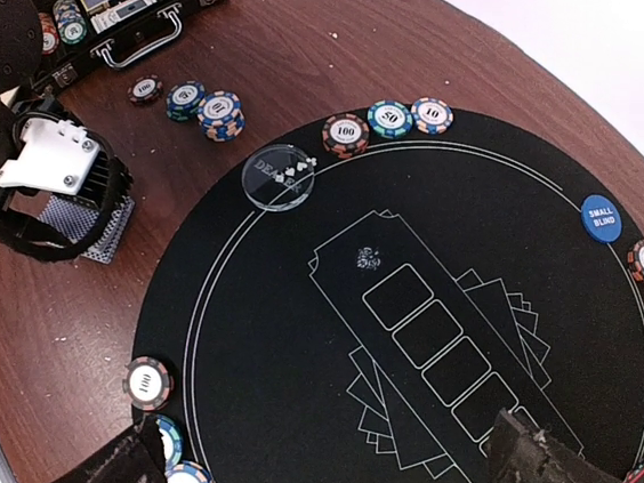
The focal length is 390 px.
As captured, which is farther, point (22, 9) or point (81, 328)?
point (81, 328)

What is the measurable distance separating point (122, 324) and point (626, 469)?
43.4cm

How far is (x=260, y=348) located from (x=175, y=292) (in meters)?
0.081

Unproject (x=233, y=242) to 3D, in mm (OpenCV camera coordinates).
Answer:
(-70, 1, 300)

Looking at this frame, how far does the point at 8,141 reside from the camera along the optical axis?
0.193 metres

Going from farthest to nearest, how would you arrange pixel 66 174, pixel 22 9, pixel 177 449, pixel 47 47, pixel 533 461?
1. pixel 47 47
2. pixel 177 449
3. pixel 66 174
4. pixel 22 9
5. pixel 533 461

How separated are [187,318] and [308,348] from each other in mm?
94

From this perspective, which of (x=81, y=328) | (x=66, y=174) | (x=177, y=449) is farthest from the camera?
(x=81, y=328)

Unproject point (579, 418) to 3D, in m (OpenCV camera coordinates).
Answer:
(0.202, 0.140, 0.236)

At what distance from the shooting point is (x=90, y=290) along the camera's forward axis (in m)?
0.289

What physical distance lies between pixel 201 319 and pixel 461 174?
0.246 m

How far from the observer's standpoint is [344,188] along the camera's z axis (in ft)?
1.037

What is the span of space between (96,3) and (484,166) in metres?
0.557

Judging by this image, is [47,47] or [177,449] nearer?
[177,449]

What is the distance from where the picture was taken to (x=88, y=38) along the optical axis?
0.409 metres

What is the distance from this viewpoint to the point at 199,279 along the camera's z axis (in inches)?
11.39

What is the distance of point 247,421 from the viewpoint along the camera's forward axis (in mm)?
247

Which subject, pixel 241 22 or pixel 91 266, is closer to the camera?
pixel 91 266

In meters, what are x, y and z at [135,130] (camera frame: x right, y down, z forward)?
(-0.191, -0.112, 0.353)

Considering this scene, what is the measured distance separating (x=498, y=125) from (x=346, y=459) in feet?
1.062

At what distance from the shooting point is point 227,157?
1.100 feet

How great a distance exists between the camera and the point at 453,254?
29.2cm

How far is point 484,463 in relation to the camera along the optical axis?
230mm
